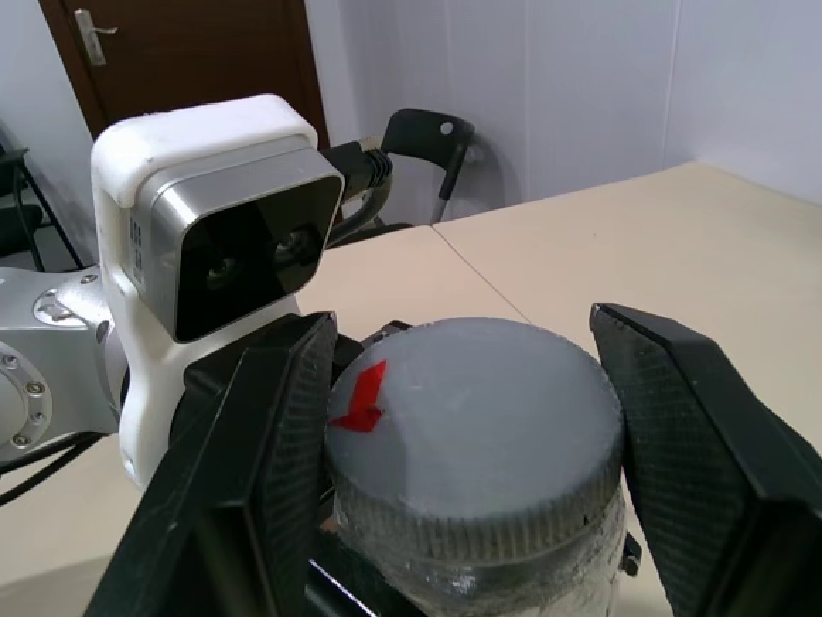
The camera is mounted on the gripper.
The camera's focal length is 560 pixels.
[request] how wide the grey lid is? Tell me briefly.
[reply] Looks like 0.044 m.
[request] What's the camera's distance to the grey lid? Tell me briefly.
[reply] The camera is 0.078 m from the grey lid.
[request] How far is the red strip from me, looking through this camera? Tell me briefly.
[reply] The depth is 0.088 m.
